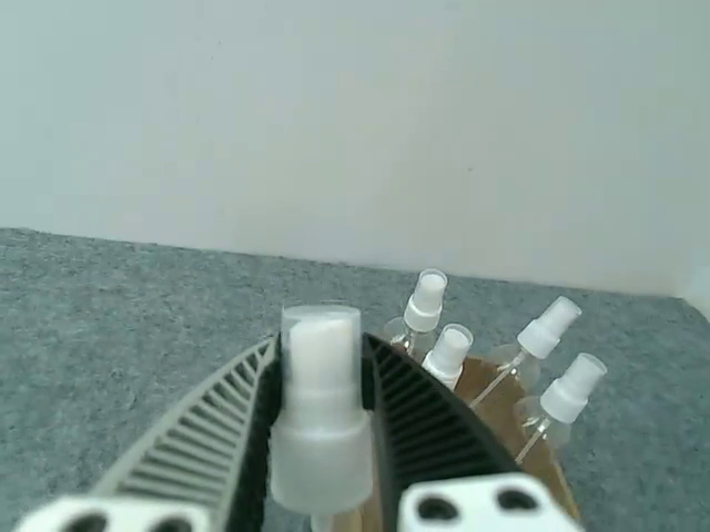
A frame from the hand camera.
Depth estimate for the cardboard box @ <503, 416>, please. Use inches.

~17.1 in

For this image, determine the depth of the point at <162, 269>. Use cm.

~52.3 cm

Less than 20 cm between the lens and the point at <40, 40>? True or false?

false

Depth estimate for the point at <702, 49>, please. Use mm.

~514 mm

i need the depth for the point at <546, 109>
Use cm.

~53.2 cm

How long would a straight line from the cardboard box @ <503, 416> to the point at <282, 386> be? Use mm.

~357 mm

